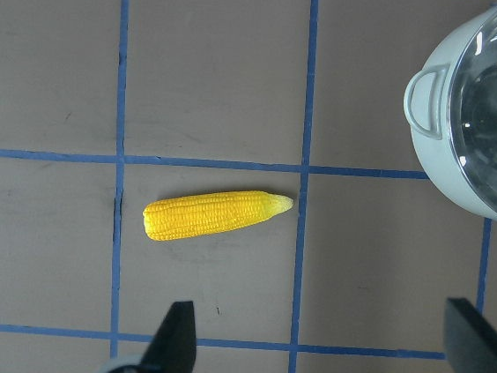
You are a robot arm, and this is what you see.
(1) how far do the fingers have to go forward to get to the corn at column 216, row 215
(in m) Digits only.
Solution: 0.324
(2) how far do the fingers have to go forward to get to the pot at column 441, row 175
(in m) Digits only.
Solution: 0.269
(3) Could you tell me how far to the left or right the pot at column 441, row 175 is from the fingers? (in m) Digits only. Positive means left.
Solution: -0.151
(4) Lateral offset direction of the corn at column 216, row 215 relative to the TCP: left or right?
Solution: left
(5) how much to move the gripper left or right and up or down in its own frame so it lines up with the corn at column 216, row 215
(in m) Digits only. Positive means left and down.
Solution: 0.094, 0.040
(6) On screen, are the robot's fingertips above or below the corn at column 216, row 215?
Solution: below
